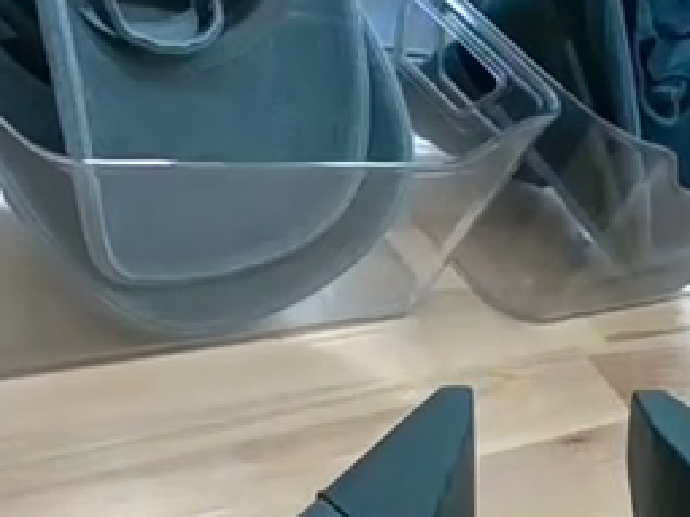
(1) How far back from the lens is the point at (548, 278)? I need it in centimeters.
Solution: 39.2 centimeters
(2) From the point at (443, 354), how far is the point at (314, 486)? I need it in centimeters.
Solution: 9.6 centimeters
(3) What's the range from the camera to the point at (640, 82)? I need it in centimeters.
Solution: 41.7 centimeters
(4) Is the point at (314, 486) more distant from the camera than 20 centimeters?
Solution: Yes
